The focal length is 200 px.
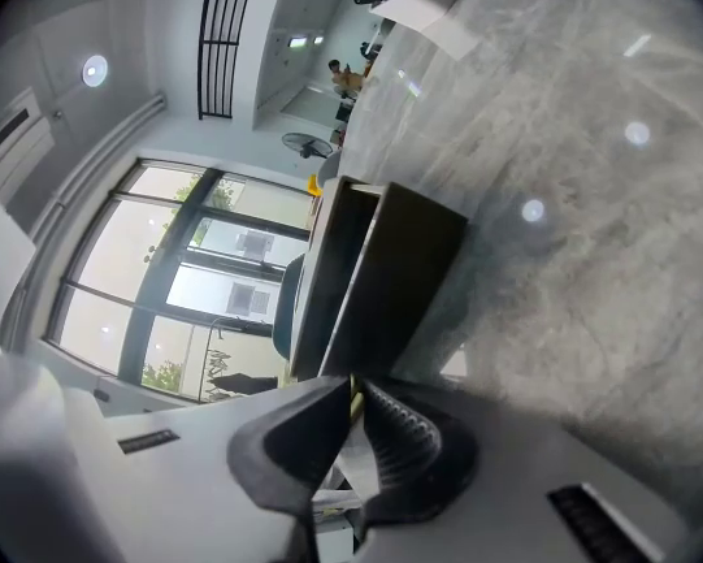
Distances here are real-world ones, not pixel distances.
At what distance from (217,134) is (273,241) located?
2.582m

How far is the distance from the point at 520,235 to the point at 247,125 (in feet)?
15.640

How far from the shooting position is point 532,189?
0.077 meters

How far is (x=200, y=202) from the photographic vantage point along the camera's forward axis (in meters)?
2.548

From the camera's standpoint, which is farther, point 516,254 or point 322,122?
point 322,122

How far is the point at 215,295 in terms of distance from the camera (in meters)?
2.231

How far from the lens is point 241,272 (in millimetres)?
2475

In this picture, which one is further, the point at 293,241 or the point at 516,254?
the point at 293,241

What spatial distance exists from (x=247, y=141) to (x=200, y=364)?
149.01 inches

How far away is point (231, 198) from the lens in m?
2.871

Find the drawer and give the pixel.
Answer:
[394,293]

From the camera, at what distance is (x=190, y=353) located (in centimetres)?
187.9

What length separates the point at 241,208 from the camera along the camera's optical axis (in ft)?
9.337

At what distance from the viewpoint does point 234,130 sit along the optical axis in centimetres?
296.1

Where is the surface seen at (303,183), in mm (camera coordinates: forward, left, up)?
(3188, 856, 1715)

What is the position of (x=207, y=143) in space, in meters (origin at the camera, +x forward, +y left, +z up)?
(2.649, 2.642, 2.486)

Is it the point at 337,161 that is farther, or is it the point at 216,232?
the point at 216,232

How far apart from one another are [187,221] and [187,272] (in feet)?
2.672
